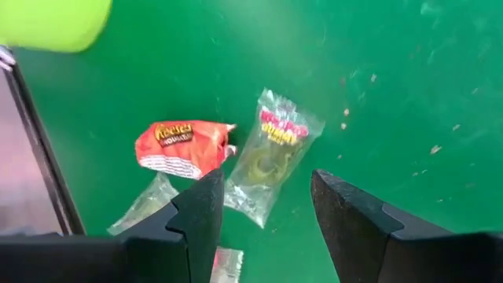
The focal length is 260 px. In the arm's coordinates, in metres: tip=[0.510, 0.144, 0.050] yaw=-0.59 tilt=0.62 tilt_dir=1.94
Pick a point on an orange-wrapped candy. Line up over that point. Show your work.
Orange-wrapped candy: pixel (182, 148)
Spot straight below the gripper: (305, 172)
Error right in the picture: about -0.073 m
Error up in the picture: about 0.012 m
Picture right, in the arm's axes = (cos(yaw), sin(yaw)) = (cos(-0.59), sin(-0.59)) = (0.831, -0.556)
Picture up, in the arm's axes = (-sin(yaw), cos(yaw)) = (0.556, 0.831)
Move = error right * picture right + error up * picture up = -0.073 * (0.831, -0.556) + 0.012 * (0.556, 0.831) = (-0.054, 0.051) m
Goal = tip + move = (0.510, 0.144) + (-0.054, 0.051) = (0.456, 0.195) m
Distance to move = sqrt((-0.054)^2 + 0.051^2) = 0.074 m
Lined up before moving (within 0.02 m)? 0.074 >= 0.02, so no
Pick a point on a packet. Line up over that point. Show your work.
Packet: pixel (287, 130)
Spot straight below the gripper: (305, 172)
Error right in the picture: about -0.008 m
Error up in the picture: about 0.024 m
Picture right, in the arm's axes = (cos(yaw), sin(yaw)) = (cos(-0.59), sin(-0.59)) = (0.831, -0.556)
Picture up, in the arm's axes = (-sin(yaw), cos(yaw)) = (0.556, 0.831)
Move = error right * picture right + error up * picture up = -0.008 * (0.831, -0.556) + 0.024 * (0.556, 0.831) = (0.007, 0.024) m
Goal = tip + move = (0.510, 0.144) + (0.007, 0.024) = (0.517, 0.168) m
Distance to move = sqrt(0.007^2 + 0.024^2) = 0.025 m
Lined up before moving (within 0.02 m)? 0.025 >= 0.02, so no
